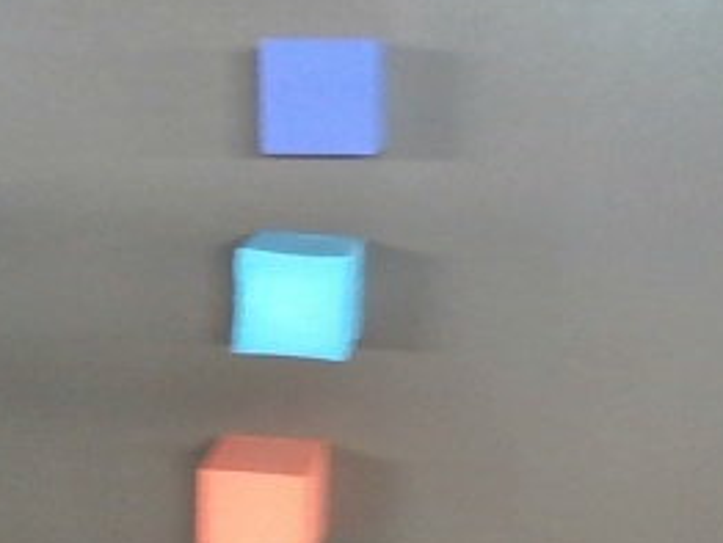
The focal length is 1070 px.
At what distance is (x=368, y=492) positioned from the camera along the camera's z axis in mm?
667

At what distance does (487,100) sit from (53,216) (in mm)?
271

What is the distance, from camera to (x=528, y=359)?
63.7 centimetres

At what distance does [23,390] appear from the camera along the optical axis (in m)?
0.68

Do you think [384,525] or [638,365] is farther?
[384,525]

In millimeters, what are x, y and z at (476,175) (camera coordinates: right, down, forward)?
(67, -56, 620)

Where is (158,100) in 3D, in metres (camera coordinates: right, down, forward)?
(-0.119, -0.101, 0.635)

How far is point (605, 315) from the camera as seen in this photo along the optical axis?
0.63 m

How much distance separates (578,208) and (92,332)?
30.6cm

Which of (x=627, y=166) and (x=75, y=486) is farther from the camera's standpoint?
(x=75, y=486)

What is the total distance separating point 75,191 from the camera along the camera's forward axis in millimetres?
653

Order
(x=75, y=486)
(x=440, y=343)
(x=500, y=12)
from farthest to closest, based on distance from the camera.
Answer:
(x=75, y=486), (x=440, y=343), (x=500, y=12)

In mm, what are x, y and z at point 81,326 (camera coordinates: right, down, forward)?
(-172, 34, 670)

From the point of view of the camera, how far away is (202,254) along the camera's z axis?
2.136 feet

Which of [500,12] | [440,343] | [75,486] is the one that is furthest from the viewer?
[75,486]

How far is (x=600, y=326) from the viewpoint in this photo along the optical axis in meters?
0.63

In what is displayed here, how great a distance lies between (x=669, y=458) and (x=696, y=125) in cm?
20.1

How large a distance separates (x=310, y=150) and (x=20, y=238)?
21.0cm

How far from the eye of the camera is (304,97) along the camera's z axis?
0.56 m

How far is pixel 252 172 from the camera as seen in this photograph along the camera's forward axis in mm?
637

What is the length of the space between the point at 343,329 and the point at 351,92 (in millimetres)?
130

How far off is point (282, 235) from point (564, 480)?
0.744 feet
